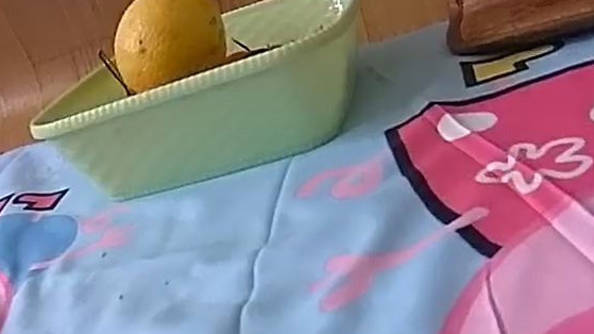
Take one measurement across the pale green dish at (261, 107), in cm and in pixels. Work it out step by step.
Real size ≈ 15.2 cm
Edge pixels: (60, 150), (354, 52)
Apparent size = √((354 − 60)² + (150 − 52)²) = 310 px
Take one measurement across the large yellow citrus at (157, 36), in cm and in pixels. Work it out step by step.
Real size ≈ 6.2 cm
Edge pixels: (113, 52), (219, 15)
Apparent size = √((219 − 113)² + (52 − 15)²) = 112 px
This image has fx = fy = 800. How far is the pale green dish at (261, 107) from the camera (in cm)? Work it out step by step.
Distance = focal length × real size ÷ apparent size = 800 × 15.2 ÷ 310 = 39.2 cm
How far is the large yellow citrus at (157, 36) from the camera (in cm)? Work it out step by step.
Distance = focal length × real size ÷ apparent size = 800 × 6.2 ÷ 112 = 44.3 cm
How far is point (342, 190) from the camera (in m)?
0.32
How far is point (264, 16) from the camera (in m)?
0.50
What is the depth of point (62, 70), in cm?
62.9
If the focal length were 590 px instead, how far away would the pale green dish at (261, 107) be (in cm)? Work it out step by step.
Distance = focal length × real size ÷ apparent size = 590 × 15.2 ÷ 310 = 28.9 cm
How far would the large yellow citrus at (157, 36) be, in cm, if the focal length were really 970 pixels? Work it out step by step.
Distance = focal length × real size ÷ apparent size = 970 × 6.2 ÷ 112 = 53.7 cm
